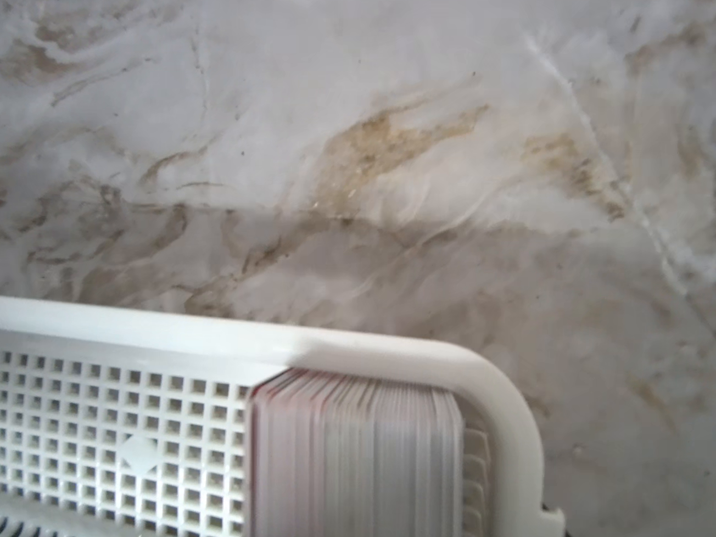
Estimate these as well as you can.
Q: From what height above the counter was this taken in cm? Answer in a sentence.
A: It's 11.8 centimeters up.
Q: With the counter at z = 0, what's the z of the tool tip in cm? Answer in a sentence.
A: The tips are 2.5 centimeters up.
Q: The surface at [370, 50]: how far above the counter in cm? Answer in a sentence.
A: It's 0.0 centimeters up.
